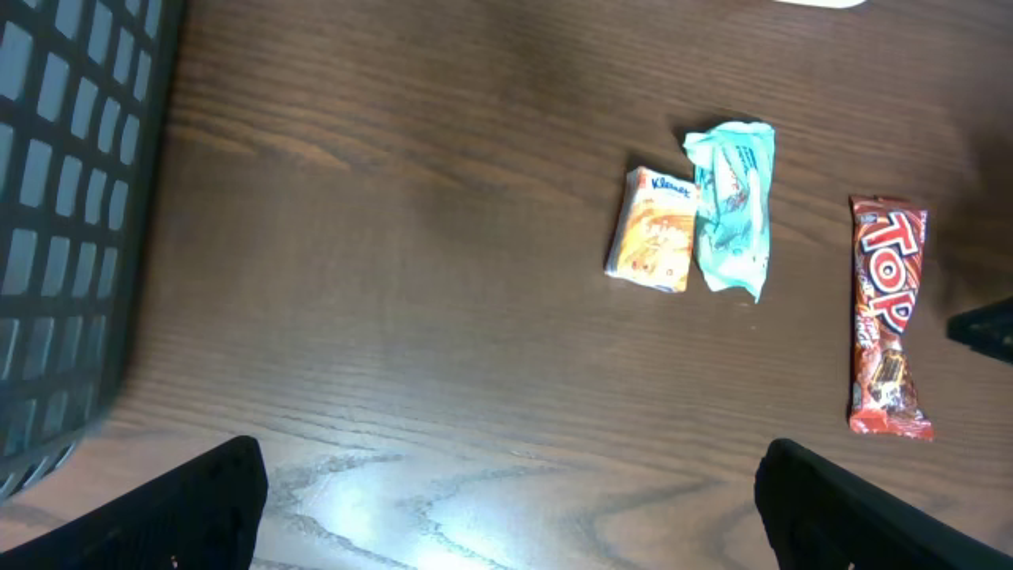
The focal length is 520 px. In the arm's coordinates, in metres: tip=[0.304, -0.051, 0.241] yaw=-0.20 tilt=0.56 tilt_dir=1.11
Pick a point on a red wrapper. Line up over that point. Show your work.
Red wrapper: pixel (888, 219)
Going straight down, the gripper lands at: (447, 367)
Offset right in the image ≈ 0.319 m
Offset up in the image ≈ 0.108 m
Image right, in the arm's axes = (cos(yaw), sin(yaw)) = (cos(-0.20), sin(-0.20)) = (0.980, -0.199)
Image up, in the arm's axes = (-sin(yaw), cos(yaw)) = (0.199, 0.980)
Move = offset right × image right + offset up × image up = 0.319 × (0.980, -0.199) + 0.108 × (0.199, 0.980) = (0.334, 0.042) m
New position = tip + move = (0.304, -0.051) + (0.334, 0.042) = (0.638, -0.009) m
Distance to move = √(0.334² + 0.042²) = 0.337 m
Lined up to begin with (within 0.02 m)? 0.337 ≥ 0.02, so no
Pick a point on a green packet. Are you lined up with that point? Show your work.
Green packet: pixel (730, 152)
Going straight down, the gripper lands at: (447, 367)
Offset right in the image ≈ 0.179 m
Offset up in the image ≈ 0.141 m
Image right, in the arm's axes = (cos(yaw), sin(yaw)) = (cos(-0.20), sin(-0.20)) = (0.980, -0.199)
Image up, in the arm's axes = (-sin(yaw), cos(yaw)) = (0.199, 0.980)
Move = offset right × image right + offset up × image up = 0.179 × (0.980, -0.199) + 0.141 × (0.199, 0.980) = (0.203, 0.103) m
New position = tip + move = (0.304, -0.051) + (0.203, 0.103) = (0.507, 0.052) m
Distance to move = √(0.203² + 0.103²) = 0.228 m
Lined up (within 0.02 m)? 0.228 ≥ 0.02, so no
